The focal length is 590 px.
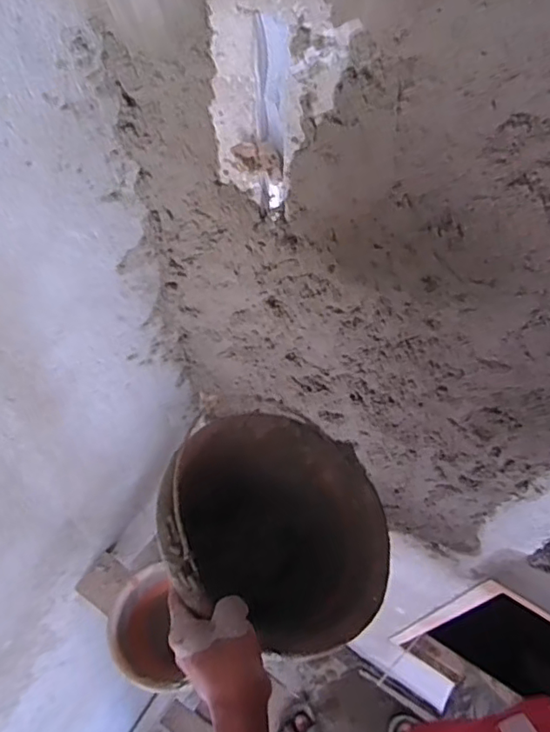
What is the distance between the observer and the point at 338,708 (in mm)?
1357

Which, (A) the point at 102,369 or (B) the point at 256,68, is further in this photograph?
(A) the point at 102,369

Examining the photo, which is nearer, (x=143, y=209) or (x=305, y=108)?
(x=305, y=108)

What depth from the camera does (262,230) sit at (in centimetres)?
83.4

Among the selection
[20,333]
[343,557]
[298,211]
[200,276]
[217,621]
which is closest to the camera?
[217,621]

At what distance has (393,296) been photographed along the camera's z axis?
771mm

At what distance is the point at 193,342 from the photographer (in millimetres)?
1277

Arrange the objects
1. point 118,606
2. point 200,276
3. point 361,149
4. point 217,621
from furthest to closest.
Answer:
point 118,606 → point 200,276 → point 361,149 → point 217,621

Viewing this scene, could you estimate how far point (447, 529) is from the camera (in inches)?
50.25

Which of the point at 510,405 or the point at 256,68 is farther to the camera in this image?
the point at 510,405

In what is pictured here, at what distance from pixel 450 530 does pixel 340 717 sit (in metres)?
0.510

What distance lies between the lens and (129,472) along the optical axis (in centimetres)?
142.1

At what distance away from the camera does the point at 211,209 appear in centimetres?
85.0

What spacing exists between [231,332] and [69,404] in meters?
0.327

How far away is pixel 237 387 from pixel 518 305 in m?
0.755

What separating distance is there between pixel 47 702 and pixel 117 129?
181.0 cm

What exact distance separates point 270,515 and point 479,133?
0.474m

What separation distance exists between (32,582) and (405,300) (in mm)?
1039

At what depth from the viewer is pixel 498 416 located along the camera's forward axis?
0.826m

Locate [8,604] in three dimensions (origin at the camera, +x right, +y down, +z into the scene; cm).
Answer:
(-56.4, 50.5, 123.7)

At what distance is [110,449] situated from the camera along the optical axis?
1.264 meters

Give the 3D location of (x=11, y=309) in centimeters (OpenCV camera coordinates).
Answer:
(-35.9, -7.8, 79.9)

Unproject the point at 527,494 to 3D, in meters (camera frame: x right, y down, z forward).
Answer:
(0.419, 0.213, 0.972)
